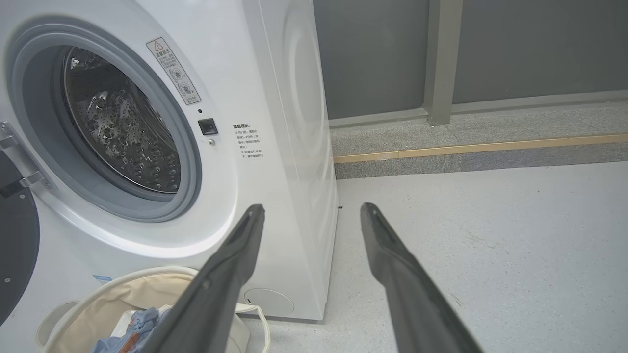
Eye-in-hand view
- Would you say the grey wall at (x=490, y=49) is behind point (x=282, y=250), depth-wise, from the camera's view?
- Yes
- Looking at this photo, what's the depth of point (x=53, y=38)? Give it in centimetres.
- About 30.4 cm.
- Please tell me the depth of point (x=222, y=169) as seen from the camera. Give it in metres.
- 0.370 m, roughly.
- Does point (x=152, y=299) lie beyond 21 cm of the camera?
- Yes
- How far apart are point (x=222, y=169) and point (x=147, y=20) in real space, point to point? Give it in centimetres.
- Around 20.3 cm, point to point.
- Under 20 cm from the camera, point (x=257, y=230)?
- Yes
